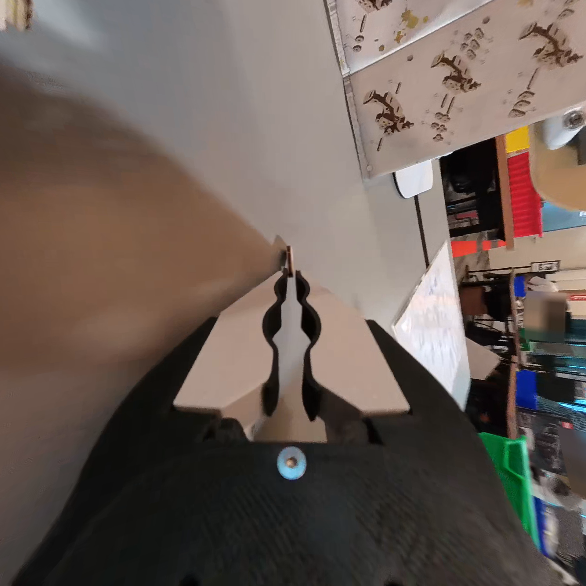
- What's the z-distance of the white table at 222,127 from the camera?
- ~130 millimeters.
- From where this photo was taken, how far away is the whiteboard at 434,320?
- ~384 millimeters.
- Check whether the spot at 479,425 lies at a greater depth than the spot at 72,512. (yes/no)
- Yes.
